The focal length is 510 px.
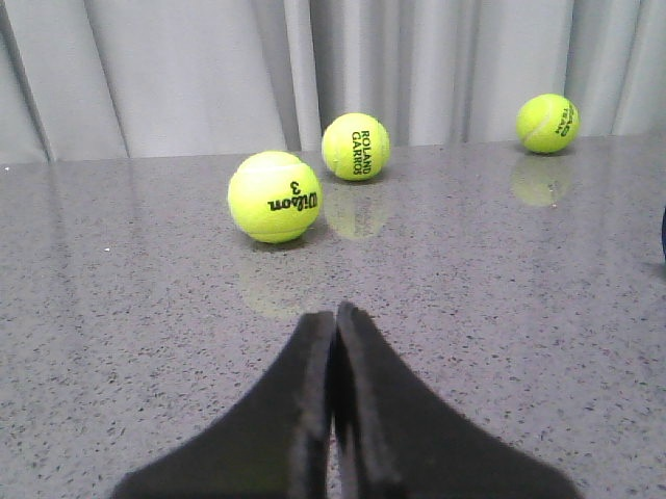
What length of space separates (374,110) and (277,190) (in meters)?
0.335

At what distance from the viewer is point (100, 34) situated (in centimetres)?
58.4

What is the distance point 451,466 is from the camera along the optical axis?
0.200ft

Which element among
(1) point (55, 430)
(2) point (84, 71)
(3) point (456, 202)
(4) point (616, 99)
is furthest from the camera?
(4) point (616, 99)

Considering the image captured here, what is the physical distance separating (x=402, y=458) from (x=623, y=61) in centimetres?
68.4

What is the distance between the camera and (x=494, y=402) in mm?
221

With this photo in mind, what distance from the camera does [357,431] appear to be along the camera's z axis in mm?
81

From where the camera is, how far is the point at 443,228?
15.65 inches

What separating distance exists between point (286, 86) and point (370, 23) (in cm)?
12.5

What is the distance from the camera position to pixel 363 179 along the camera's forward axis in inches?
20.11

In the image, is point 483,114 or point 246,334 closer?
point 246,334

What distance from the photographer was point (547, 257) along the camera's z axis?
0.344m

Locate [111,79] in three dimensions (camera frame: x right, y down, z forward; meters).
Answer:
(-0.261, -0.173, 0.605)

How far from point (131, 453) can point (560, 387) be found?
0.183m

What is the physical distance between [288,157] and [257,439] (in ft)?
1.022

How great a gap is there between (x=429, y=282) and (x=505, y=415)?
11.4 cm

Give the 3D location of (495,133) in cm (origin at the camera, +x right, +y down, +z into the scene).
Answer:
(20.7, -11.9, 65.5)

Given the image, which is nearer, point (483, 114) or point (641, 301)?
point (641, 301)

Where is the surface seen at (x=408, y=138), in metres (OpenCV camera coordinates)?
(0.096, -0.113, 0.658)

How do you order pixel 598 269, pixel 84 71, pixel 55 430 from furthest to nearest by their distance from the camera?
pixel 84 71 → pixel 598 269 → pixel 55 430

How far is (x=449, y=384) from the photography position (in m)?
0.232

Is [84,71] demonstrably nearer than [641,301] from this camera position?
No

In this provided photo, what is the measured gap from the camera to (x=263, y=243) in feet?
1.260
